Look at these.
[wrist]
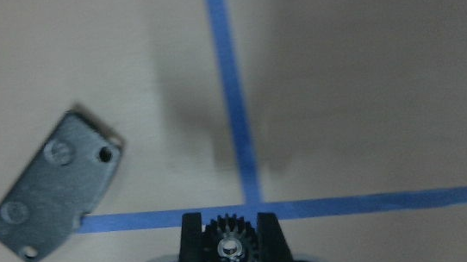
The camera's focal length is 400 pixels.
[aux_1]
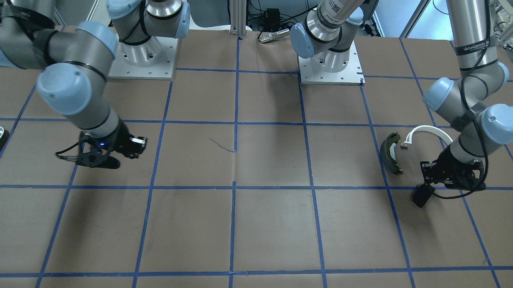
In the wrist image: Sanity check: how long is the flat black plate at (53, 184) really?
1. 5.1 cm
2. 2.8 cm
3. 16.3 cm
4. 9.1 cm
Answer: 4.
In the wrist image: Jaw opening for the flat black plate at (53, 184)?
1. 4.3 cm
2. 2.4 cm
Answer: 1.
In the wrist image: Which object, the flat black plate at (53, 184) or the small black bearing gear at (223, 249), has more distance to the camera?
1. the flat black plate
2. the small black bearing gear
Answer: 1.
